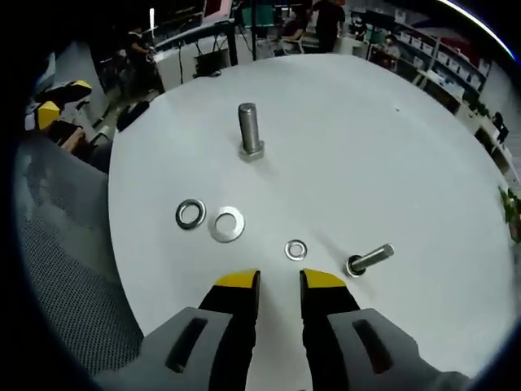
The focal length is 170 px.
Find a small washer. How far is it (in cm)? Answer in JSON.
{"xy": [295, 248], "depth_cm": 14.7}
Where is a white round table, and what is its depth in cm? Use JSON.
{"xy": [391, 147], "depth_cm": 22.4}
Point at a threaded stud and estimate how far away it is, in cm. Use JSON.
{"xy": [249, 130], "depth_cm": 17.3}
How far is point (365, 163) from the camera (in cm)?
20.2
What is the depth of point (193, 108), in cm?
29.3
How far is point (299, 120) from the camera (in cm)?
25.1
